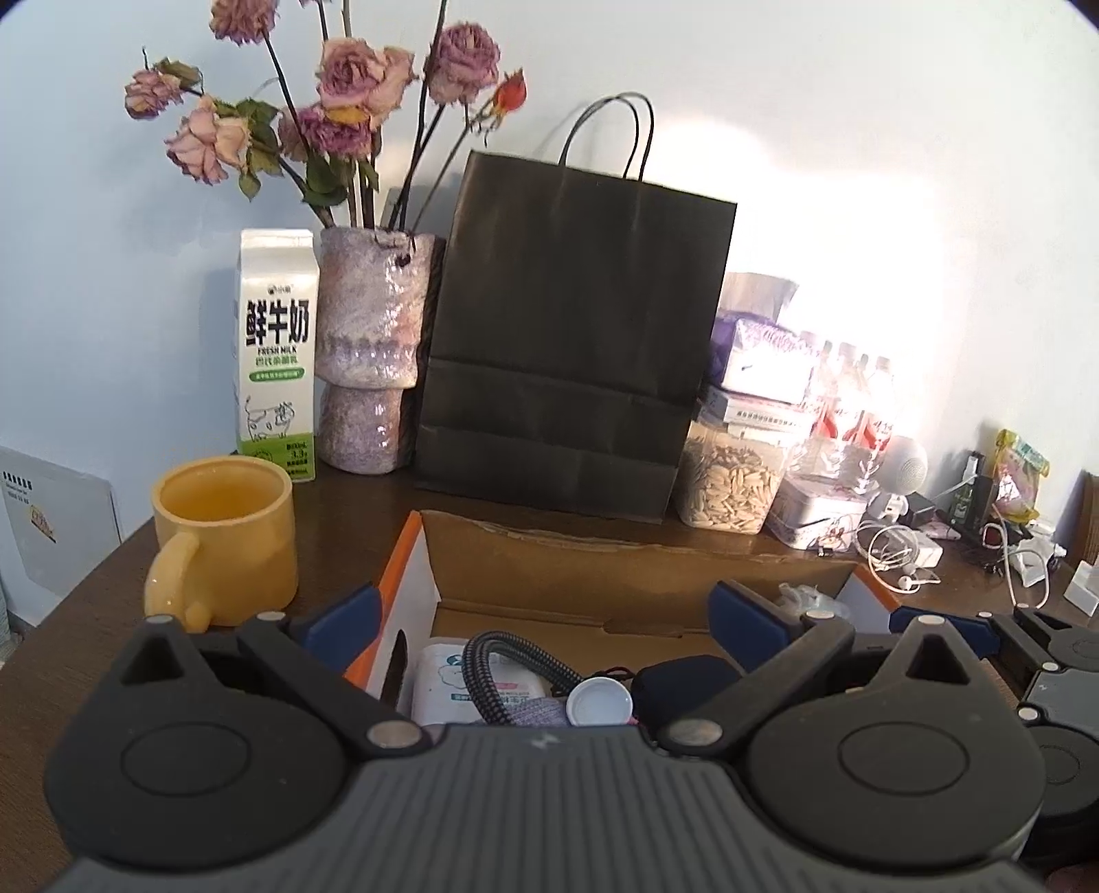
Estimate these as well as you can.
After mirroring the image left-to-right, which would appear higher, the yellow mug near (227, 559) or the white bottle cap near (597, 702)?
the yellow mug
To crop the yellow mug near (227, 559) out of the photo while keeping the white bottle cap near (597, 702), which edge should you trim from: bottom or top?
top
